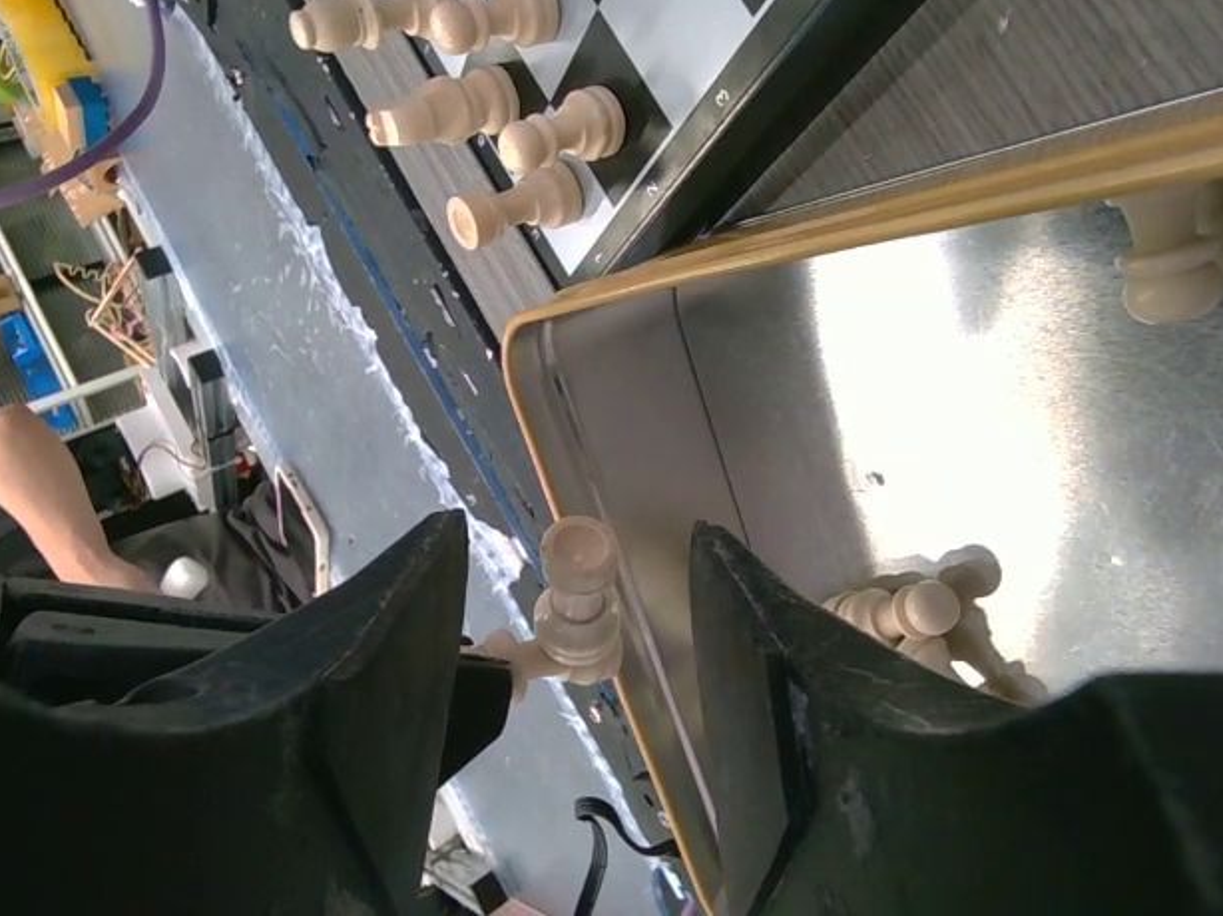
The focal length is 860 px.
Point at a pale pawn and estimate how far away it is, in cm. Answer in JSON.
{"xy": [582, 130], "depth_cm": 19.0}
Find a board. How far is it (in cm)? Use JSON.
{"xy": [724, 40], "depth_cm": 16.1}
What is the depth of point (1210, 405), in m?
0.131
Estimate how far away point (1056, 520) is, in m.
0.161
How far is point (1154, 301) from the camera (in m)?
0.117
